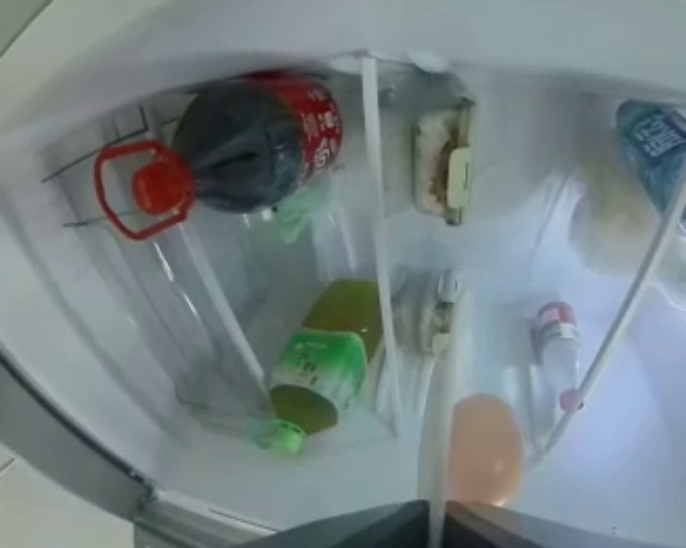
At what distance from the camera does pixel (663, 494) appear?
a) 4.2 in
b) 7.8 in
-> b)
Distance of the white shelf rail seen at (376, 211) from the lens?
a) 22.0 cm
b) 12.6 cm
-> a)
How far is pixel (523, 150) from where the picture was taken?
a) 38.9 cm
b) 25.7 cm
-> a)
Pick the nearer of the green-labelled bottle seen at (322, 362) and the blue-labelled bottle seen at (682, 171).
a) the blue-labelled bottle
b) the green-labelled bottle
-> a)
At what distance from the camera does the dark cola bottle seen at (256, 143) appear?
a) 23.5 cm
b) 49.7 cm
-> a)
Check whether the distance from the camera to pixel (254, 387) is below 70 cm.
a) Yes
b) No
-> a)
